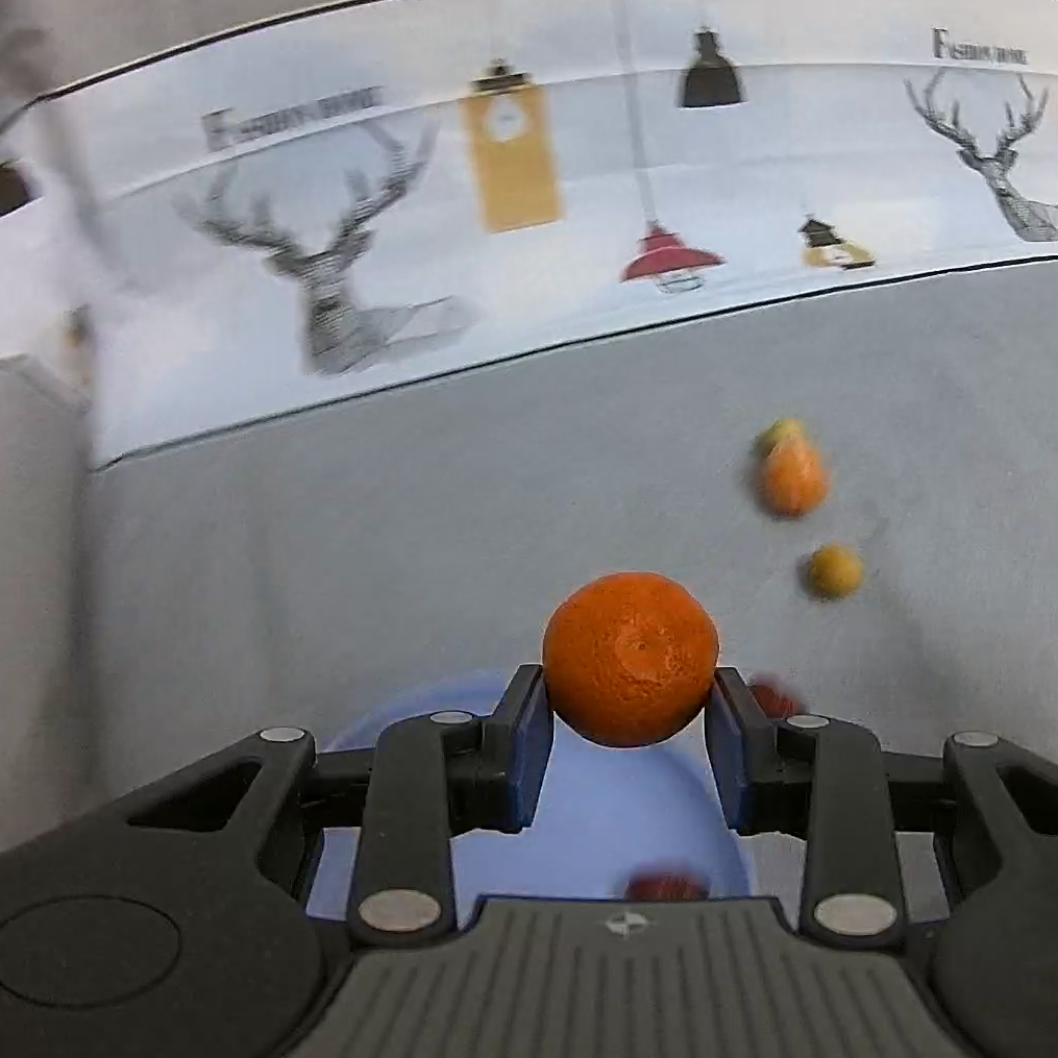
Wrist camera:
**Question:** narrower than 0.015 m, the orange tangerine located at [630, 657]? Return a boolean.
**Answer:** false

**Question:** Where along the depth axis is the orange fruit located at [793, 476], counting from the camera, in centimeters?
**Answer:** around 41.6 cm

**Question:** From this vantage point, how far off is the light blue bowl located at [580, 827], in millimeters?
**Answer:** around 306 mm

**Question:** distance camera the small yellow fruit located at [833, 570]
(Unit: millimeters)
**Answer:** around 387 mm

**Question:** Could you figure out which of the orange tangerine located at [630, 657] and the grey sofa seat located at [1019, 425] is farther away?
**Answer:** the grey sofa seat

